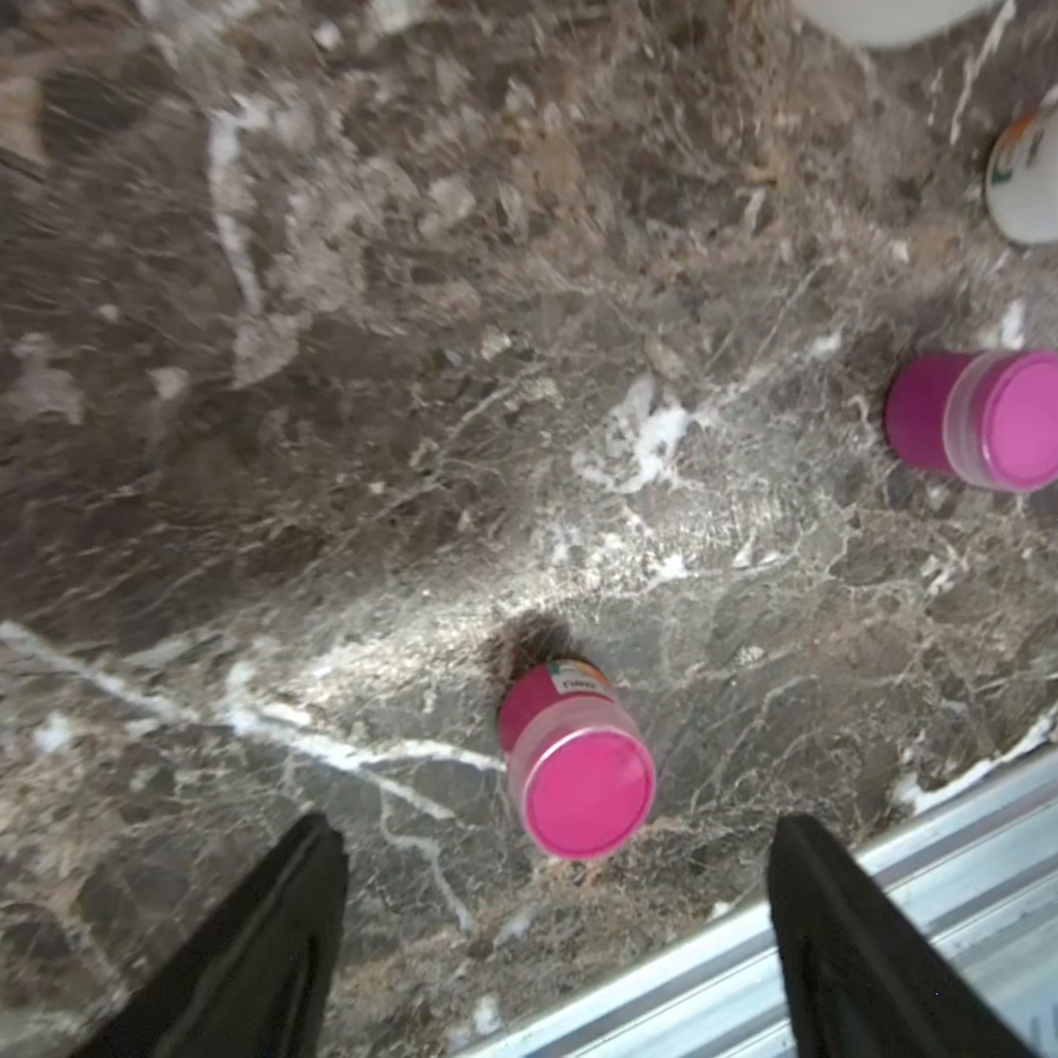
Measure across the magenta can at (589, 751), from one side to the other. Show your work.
Actual size: about 3.2 cm
Edges: (510, 791), (636, 728)
Size in pixels = sqrt((636 - 510)^2 + (791 - 728)^2) = 141 px
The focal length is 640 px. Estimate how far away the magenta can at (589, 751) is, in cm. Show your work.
Distance = focal length * actual size / size in pixels = 640 * 3.2 / 141 = 14.5 cm
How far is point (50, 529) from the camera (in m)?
0.14
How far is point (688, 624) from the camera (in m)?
0.18
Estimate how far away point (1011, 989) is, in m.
0.24
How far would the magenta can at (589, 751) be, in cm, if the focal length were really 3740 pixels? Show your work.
Distance = focal length * actual size / size in pixels = 3740 * 3.2 / 141 = 84.9 cm
